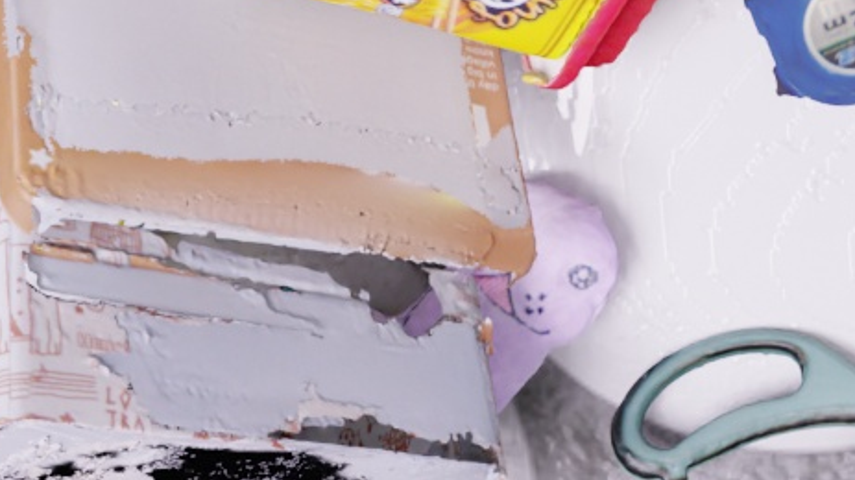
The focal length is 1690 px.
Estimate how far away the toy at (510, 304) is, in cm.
64.0
